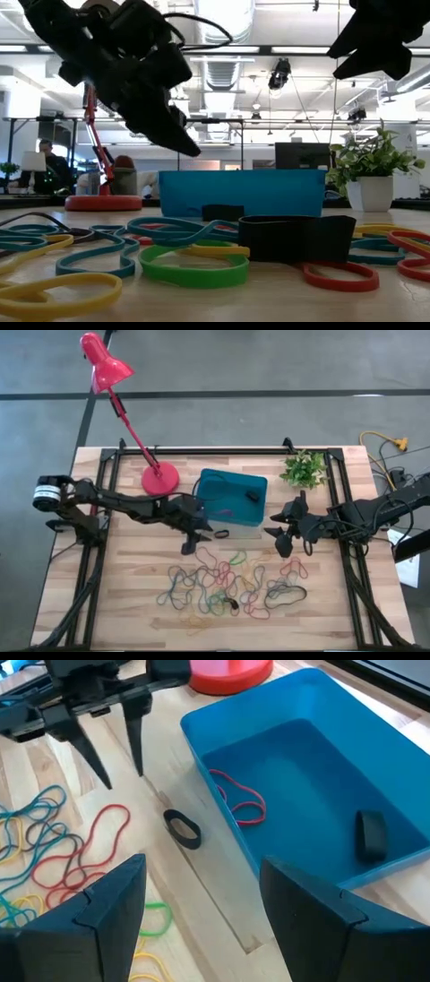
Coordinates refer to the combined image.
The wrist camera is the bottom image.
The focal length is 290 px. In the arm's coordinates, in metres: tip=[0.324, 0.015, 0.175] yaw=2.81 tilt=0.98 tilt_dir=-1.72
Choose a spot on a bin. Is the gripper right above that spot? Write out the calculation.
Bin: at (397, 766)
Spot straight below the gripper: (246, 954)
Error right in the image: about 0.170 m
Error up in the image: about 0.160 m
Image right, in the arm's axes = (cos(yaw), sin(yaw)) = (cos(2.81), sin(2.81)) = (-0.946, 0.326)
Image up, in the arm's axes = (-sin(yaw), cos(yaw)) = (-0.326, -0.946)
Move = error right * image right + error up * image up = 0.170 * (-0.946, 0.326) + 0.160 * (-0.326, -0.946) = (-0.213, -0.096) m
Goal = tip + move = (0.324, 0.015) + (-0.213, -0.096) = (0.111, -0.081) m
Distance to move = sqrt((-0.213)^2 + (-0.096)^2) = 0.234 m
Lined up (within 0.02 m)? 0.234 >= 0.02, so no
